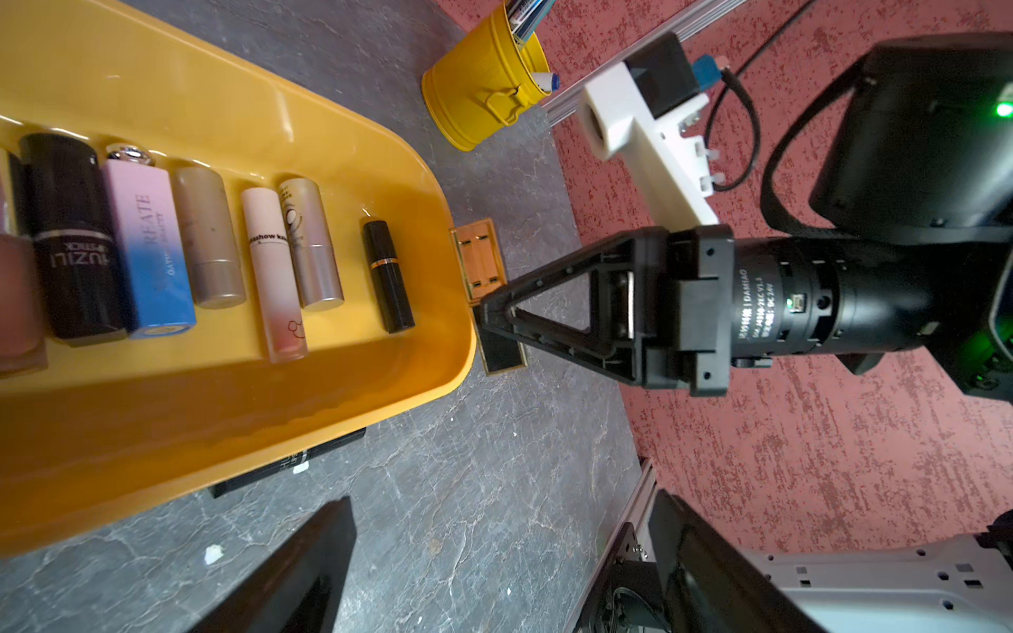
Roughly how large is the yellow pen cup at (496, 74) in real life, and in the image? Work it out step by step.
True span: about 14.8 cm
Endpoints: (437, 125), (537, 39)
Span in the image = sqrt((537 - 437)^2 + (125 - 39)^2) = 132 px
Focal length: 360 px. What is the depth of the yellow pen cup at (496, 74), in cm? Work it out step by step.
Distance = focal length * true span / span in the image = 360 * 14.8 / 132 = 40.4 cm
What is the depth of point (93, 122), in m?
0.156
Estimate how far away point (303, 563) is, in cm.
7.3
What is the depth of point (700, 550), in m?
0.073
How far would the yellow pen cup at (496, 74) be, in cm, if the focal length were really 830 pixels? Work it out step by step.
Distance = focal length * true span / span in the image = 830 * 14.8 / 132 = 93.1 cm
